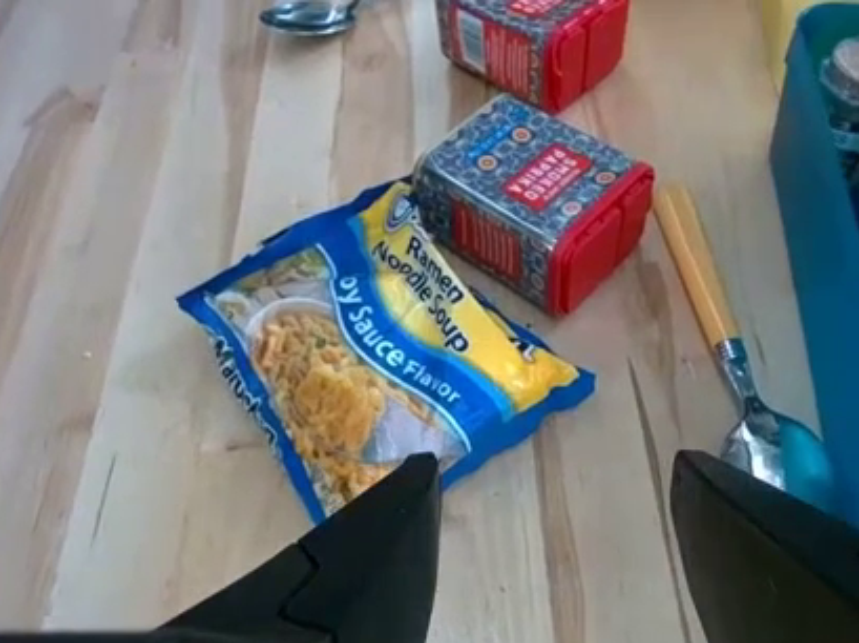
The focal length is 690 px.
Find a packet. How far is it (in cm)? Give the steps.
Pixel: (381, 370)
Opposite edges: (260, 424), (472, 291)
Span in pixels = sqrt((472 - 260)^2 + (424 - 291)^2) = 250 px
True span: about 9.5 cm
Depth = focal length * true span / span in pixels = 690 * 9.5 / 250 = 26.2 cm
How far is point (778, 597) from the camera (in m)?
0.075
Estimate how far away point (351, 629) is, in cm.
6.2
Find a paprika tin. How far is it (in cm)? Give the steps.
Pixel: (532, 192)
Opposite edges: (444, 141), (625, 256)
Span in pixels = sqrt((625 - 444)^2 + (256 - 141)^2) = 214 px
True span: about 9.2 cm
Depth = focal length * true span / span in pixels = 690 * 9.2 / 214 = 29.7 cm
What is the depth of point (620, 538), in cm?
24.8
